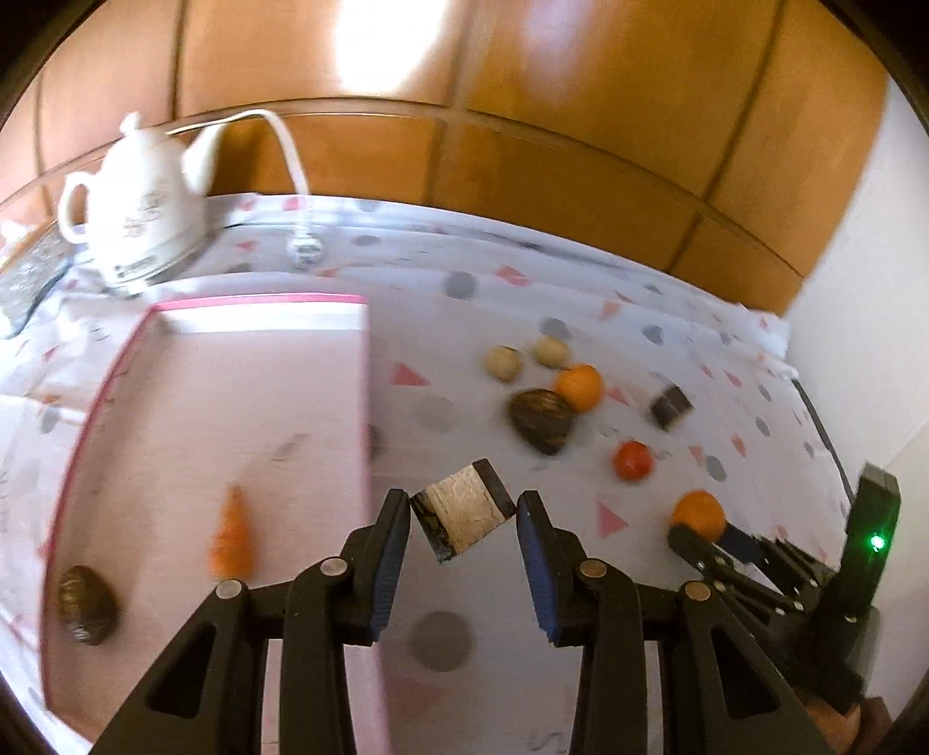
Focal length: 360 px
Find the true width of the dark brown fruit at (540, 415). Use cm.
4.5 centimetres.
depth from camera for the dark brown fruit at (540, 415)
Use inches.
8.8 inches.
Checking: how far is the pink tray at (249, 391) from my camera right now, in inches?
7.9 inches.
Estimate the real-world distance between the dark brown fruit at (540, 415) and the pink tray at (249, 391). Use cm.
18.8 centimetres.
